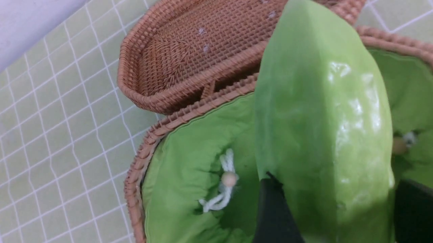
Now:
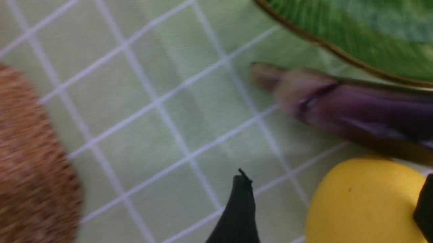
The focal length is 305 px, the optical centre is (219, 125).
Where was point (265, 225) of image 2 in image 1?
out of view
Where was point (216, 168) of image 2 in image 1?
out of view
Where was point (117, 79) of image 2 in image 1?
out of view
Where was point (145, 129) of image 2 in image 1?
out of view
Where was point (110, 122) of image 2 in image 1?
out of view
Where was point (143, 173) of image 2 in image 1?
out of view
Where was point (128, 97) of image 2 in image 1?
out of view
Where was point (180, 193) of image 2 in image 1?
out of view
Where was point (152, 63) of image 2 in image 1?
out of view
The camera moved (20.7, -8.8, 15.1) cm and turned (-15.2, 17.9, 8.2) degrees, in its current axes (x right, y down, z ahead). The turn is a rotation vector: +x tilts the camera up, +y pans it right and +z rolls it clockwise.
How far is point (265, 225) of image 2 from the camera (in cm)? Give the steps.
Same point in image 1: out of view, so can't triangulate
Depth ≈ 17.6 cm
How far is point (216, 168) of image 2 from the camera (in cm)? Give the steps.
Same point in image 1: out of view, so can't triangulate
Depth ≈ 17.4 cm
